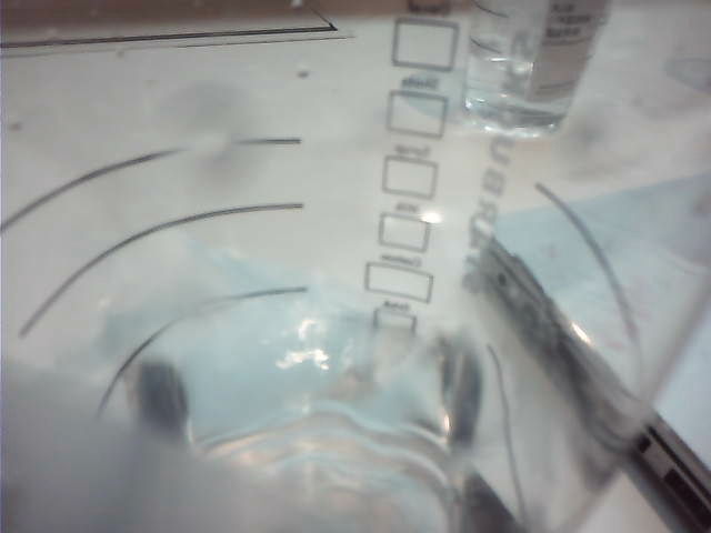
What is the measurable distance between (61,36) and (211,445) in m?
0.377

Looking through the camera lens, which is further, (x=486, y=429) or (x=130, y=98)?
(x=130, y=98)

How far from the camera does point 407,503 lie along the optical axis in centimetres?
12.8

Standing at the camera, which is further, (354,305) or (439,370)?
(354,305)

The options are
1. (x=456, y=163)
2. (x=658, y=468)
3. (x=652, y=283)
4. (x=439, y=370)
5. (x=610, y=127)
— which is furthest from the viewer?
(x=610, y=127)

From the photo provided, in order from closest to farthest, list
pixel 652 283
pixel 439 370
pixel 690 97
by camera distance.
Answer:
pixel 439 370 < pixel 652 283 < pixel 690 97

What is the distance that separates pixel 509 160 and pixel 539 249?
0.340 ft

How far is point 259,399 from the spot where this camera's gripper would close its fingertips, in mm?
68

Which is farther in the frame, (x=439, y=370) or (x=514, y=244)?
(x=514, y=244)

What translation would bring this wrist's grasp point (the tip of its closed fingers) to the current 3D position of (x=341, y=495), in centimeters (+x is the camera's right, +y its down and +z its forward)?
(0.3, 2.2, 3.9)

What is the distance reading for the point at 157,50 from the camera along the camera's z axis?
378 mm

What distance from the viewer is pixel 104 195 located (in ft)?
0.797

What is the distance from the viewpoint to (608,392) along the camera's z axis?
6.06 inches

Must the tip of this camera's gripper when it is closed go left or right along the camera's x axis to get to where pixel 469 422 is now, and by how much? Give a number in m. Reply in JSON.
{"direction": "right", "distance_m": 0.041}

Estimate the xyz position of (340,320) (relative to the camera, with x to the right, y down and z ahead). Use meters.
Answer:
(-0.009, 0.019, 0.186)

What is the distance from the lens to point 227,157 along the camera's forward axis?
0.894 ft

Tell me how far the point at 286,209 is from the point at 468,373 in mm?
122

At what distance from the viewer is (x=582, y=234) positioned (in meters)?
0.207

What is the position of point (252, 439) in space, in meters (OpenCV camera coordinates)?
(-0.033, 0.050, 0.148)

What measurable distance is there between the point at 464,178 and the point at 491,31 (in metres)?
0.081

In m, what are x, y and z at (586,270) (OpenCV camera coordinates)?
(0.084, 0.001, 0.193)

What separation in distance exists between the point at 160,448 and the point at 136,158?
0.177 meters

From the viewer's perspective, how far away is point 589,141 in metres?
0.312

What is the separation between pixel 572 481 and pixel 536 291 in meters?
0.070

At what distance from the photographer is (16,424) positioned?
146 mm

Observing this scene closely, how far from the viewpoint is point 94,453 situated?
14.1 centimetres

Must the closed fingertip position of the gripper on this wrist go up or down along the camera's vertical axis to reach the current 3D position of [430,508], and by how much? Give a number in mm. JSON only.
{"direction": "down", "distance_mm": 21}
